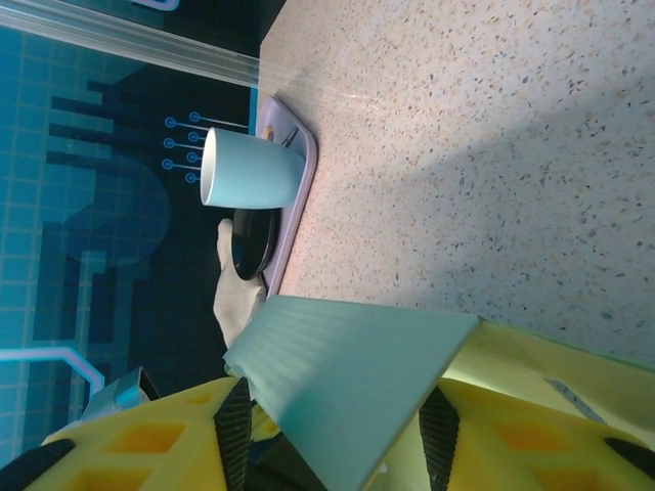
I'm trying to figure out if the surface at (x=265, y=252) or the surface at (x=355, y=194) is closer to the camera. Which?
Answer: The surface at (x=355, y=194) is closer to the camera.
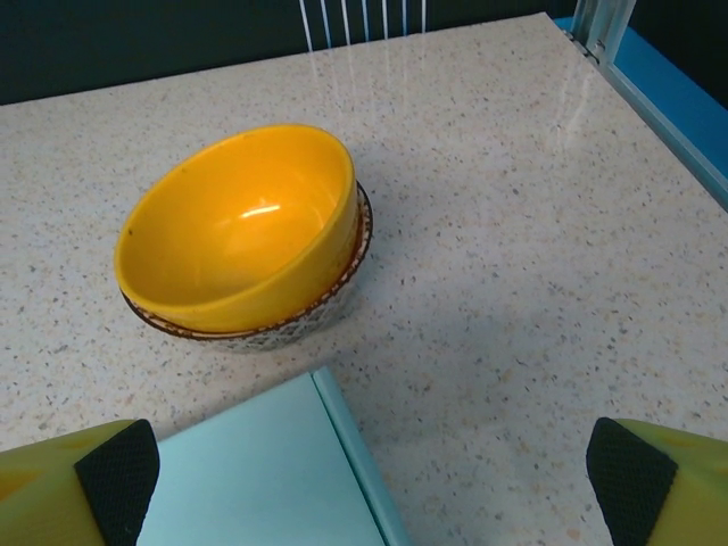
I'm trying to figure out if the surface at (x=423, y=516) or the surface at (x=325, y=524) is closer to the camera. Which?
Answer: The surface at (x=325, y=524) is closer to the camera.
